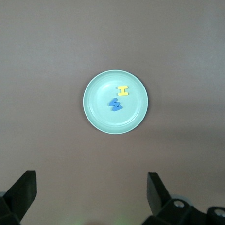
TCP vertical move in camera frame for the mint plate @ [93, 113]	up
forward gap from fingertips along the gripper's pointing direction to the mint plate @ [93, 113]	44.5 cm
